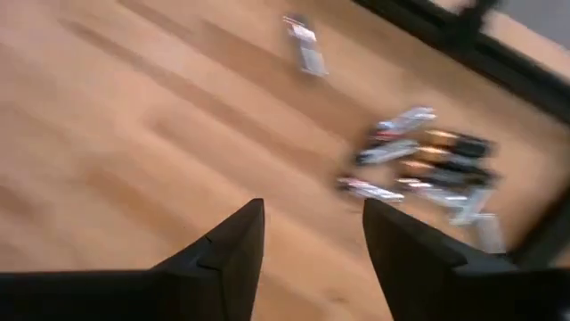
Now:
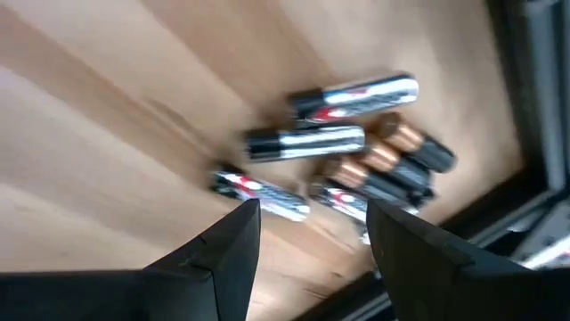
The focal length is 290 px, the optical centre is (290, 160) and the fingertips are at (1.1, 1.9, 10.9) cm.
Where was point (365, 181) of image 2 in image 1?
[432, 172]
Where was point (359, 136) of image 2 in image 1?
[415, 144]
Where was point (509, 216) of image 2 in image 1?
out of view
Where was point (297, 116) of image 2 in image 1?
[372, 137]
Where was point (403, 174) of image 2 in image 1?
[456, 163]
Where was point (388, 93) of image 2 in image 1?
[418, 116]
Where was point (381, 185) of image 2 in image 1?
[445, 174]
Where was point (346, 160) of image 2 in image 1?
[413, 159]
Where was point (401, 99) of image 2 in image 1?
[425, 117]
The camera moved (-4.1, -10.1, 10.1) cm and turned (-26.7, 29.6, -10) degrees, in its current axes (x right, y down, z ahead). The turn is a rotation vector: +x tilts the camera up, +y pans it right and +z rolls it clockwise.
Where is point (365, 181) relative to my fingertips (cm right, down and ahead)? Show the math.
Same point in image 1: (432, 172)
Lens distortion: small
Corrected for the turn = (432, 172) rotated by (26.7, -29.6, 10) degrees = (283, 45)
Disparity in y = 45 - 181 = -136 px
Pixels from centre = 45 - 160 = -115 px
Depth = (focal length × move down - pixels from centre × move ahead) / disparity = (290 × (-10.1) - (-115) × 10.1) / (-136) = (-2929 - (-1161.5)) / (-136) = -1767.5 / (-136) = 13.0 cm
Right of the camera = (x - centre x) × depth / focal length = (365 - 290) × 13.0 / 290 = 3.4 cm
Down from the camera = (y - centre y) × depth / focal length = (181 - 160) × 13.0 / 290 = 0.9 cm
From the fingertips = (right, down, depth) - fingertips = (3.4, 0.9, 13.0) - (1.1, 1.9, 10.9) = (2.3, -1.0, 2.1) cm
Between the fingers? no
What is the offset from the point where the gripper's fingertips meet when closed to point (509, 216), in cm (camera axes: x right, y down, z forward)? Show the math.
Same point in image 1: out of view, so can't triangulate
Depth ≈ 18.4 cm
Right of the camera ≈ 14.1 cm
Down from the camera ≈ 3.6 cm
From the fingertips = (right, down, depth) - fingertips = (14.1, 3.6, 18.4) - (1.1, 1.9, 10.9) = (13.0, 1.7, 7.5) cm
Between the fingers? no
